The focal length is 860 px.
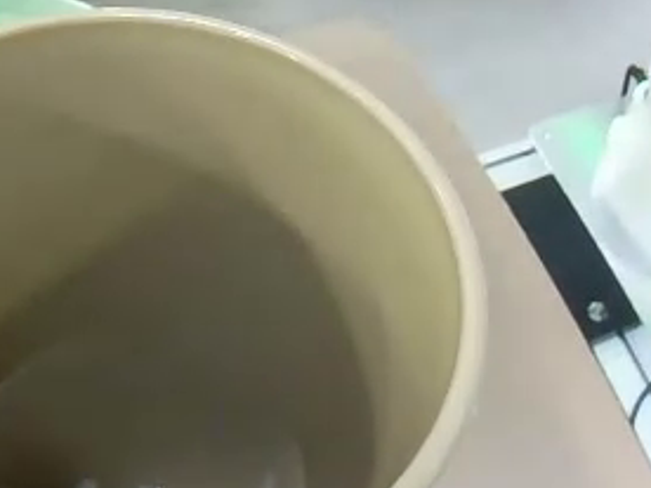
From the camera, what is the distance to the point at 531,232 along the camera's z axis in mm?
705

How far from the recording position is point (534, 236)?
0.704m

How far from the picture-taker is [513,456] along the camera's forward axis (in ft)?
1.518

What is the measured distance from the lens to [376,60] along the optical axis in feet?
2.042

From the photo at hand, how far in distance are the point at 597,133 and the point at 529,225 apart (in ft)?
0.381

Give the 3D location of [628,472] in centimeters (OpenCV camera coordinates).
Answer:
(17.5, 12.5, 45.5)

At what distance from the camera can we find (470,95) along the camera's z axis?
179.8 centimetres

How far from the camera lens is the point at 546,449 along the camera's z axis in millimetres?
465

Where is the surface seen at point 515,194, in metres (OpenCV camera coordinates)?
(0.163, -0.043, 0.724)

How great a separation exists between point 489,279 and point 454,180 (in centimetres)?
7.6

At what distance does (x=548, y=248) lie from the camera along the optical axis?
2.289ft

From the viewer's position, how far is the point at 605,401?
47.8 cm

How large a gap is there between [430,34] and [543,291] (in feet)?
4.831

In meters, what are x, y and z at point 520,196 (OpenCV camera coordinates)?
(0.167, -0.041, 0.722)

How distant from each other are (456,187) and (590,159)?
22.8 centimetres

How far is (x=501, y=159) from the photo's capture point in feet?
2.452
